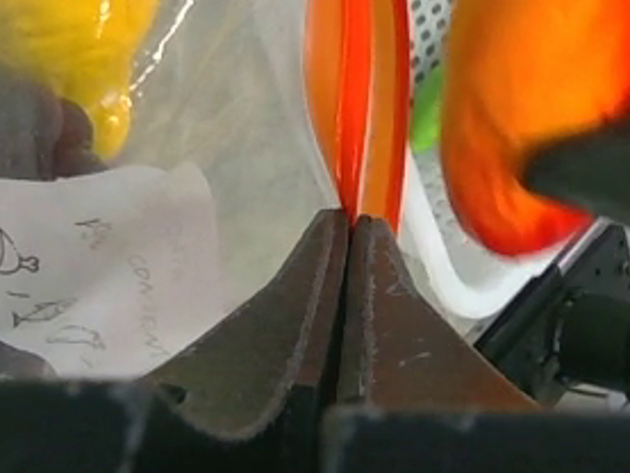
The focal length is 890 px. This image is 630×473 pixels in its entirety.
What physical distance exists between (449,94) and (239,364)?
13.6cm

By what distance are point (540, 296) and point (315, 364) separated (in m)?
0.54

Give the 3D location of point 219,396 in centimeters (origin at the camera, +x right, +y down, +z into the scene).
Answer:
(-0.8, 1.3, 7.8)

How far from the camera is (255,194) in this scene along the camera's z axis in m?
0.43

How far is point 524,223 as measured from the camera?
0.711ft

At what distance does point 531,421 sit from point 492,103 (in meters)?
0.17

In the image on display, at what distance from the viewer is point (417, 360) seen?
0.09 m

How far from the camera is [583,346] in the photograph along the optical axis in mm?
599

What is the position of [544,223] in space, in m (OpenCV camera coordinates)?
(0.057, -0.003, 0.217)

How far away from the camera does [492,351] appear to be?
572 millimetres

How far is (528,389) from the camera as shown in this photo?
0.60 meters

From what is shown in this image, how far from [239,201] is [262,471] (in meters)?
0.38

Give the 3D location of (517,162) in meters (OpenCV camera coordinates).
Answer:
(0.047, -0.017, 0.202)

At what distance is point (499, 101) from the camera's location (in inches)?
7.63

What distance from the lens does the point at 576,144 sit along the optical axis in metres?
0.19

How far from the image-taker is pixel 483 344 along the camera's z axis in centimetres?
56.8
